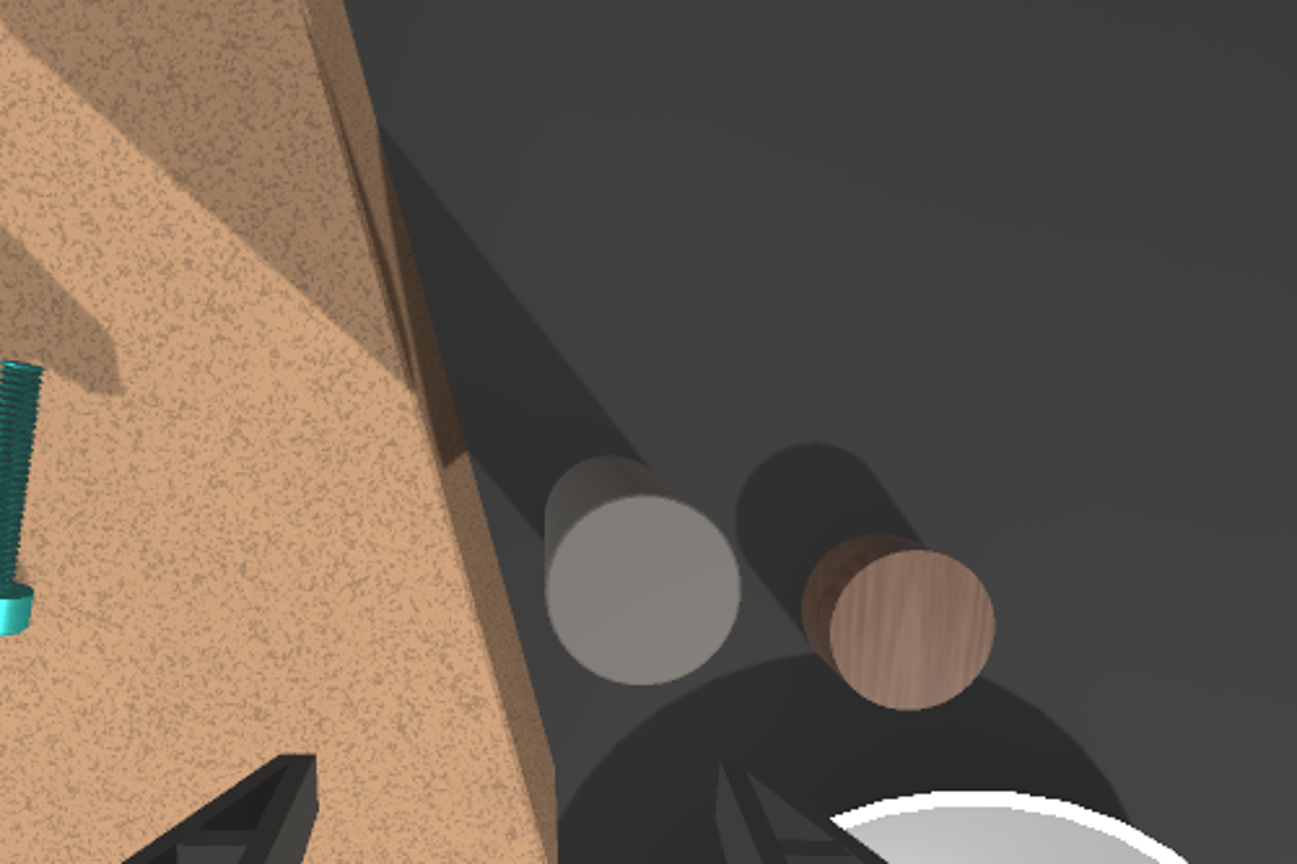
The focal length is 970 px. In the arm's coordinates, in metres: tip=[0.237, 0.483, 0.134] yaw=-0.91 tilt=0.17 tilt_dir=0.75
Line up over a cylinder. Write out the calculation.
Cylinder: at (636, 574)
Going straight down, the gripper lands at: (530, 587)
Gap right in the image ≈ 0.016 m
Gap up in the image ≈ 0.018 m
Image right, in the arm's axes = (cos(yaw), sin(yaw)) = (cos(-0.91), sin(-0.91)) = (0.614, -0.790)
Image up, in the arm's axes = (-sin(yaw), cos(yaw)) = (0.790, 0.614)
Move = gap right × image right + gap up × image up = 0.016 × (0.614, -0.790) + 0.018 × (0.790, 0.614) = (0.024, -0.002) m
Target = tip + move = (0.237, 0.483) + (0.024, -0.002) = (0.261, 0.481) m
Distance to move = √(0.024² + (-0.002)²) = 0.024 m
Already lined up (within 0.02 m)? 0.024 ≥ 0.02, so no
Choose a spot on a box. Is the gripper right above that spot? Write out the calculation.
Box: at (177, 447)
Going straight down, the gripper lands at: (530, 587)
Gap right in the image ≈ -0.053 m
Gap up in the image ≈ 0.033 m
Image right, in the arm's axes = (cos(yaw), sin(yaw)) = (cos(-0.91), sin(-0.91)) = (0.614, -0.790)
Image up, in the arm's axes = (-sin(yaw), cos(yaw)) = (0.790, 0.614)
Move = gap right × image right + gap up × image up = -0.053 × (0.614, -0.790) + 0.033 × (0.790, 0.614) = (-0.006, 0.062) m
Target = tip + move = (0.237, 0.483) + (-0.006, 0.062) = (0.231, 0.545) m
Distance to move = √((-0.006)² + 0.062²) = 0.062 m
Lined up (within 0.02 m)? 0.062 ≥ 0.02, so no
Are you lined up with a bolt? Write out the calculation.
Bolt: at (3, 517)
Going straight down, the gripper lands at: (530, 587)
Gap right in the image ≈ -0.076 m
Gap up in the image ≈ 0.023 m
Image right, in the arm's axes = (cos(yaw), sin(yaw)) = (cos(-0.91), sin(-0.91)) = (0.614, -0.790)
Image up, in the arm's axes = (-sin(yaw), cos(yaw)) = (0.790, 0.614)
Move = gap right × image right + gap up × image up = -0.076 × (0.614, -0.790) + 0.023 × (0.790, 0.614) = (-0.028, 0.074) m
Target = tip + move = (0.237, 0.483) + (-0.028, 0.074) = (0.209, 0.557) m
Distance to move = √((-0.028)² + 0.074²) = 0.079 m
Lined up (within 0.02 m)? 0.079 ≥ 0.02, so no
